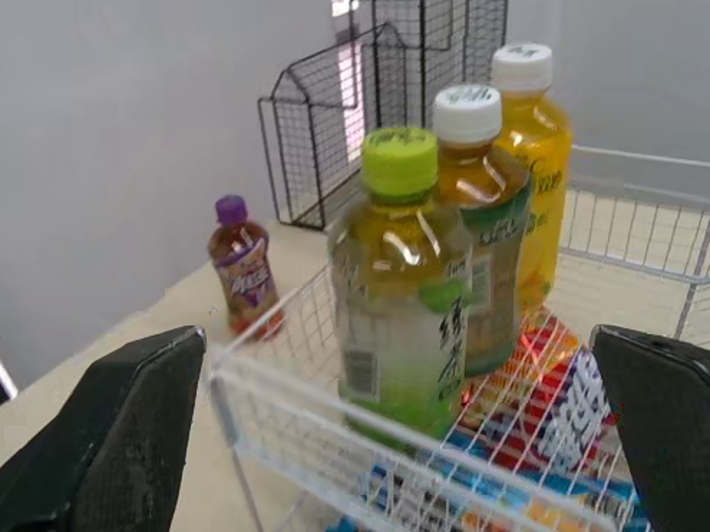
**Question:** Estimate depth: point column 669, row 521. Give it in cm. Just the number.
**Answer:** 7.7

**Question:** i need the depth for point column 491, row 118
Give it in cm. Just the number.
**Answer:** 25.5

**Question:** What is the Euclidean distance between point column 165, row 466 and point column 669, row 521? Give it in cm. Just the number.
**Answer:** 7.1

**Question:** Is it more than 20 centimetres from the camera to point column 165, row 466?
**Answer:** nope

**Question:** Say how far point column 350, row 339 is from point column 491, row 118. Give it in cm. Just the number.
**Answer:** 11.7

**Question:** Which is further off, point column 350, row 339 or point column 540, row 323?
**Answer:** point column 540, row 323

